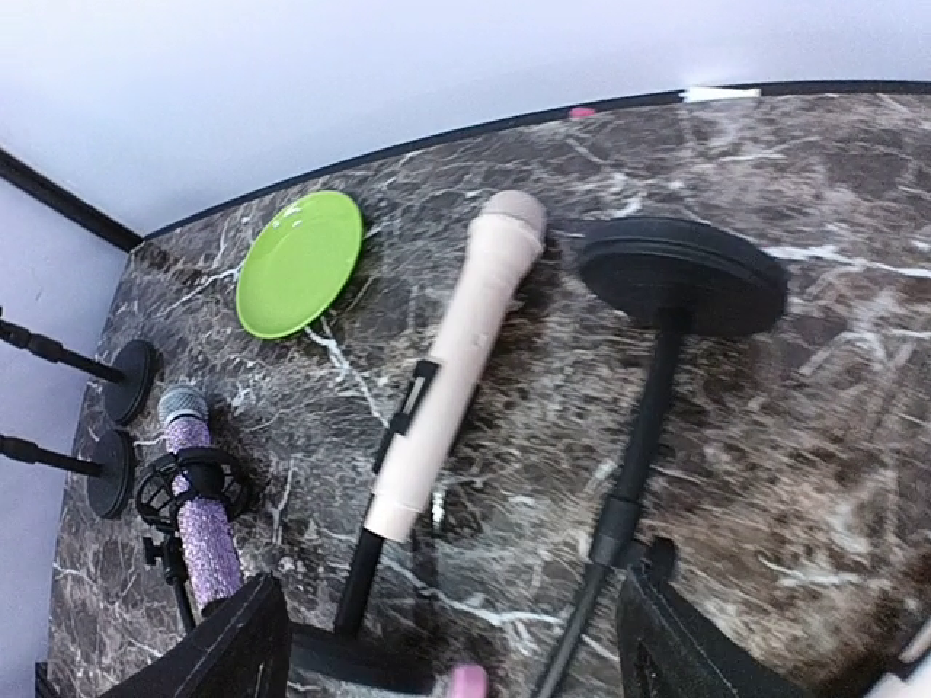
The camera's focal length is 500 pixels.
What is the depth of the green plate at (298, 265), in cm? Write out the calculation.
Real span ≈ 15.1 cm
Edge pixels: (250, 333), (346, 196)
Span in pixels = √((346 − 250)² + (333 − 196)²) = 167 px
Distance = focal length × real span / span in pixels = 500 × 15.1 / 167 = 45.2 cm
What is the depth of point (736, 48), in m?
0.300
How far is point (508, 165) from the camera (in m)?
0.383
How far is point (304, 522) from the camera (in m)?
0.348
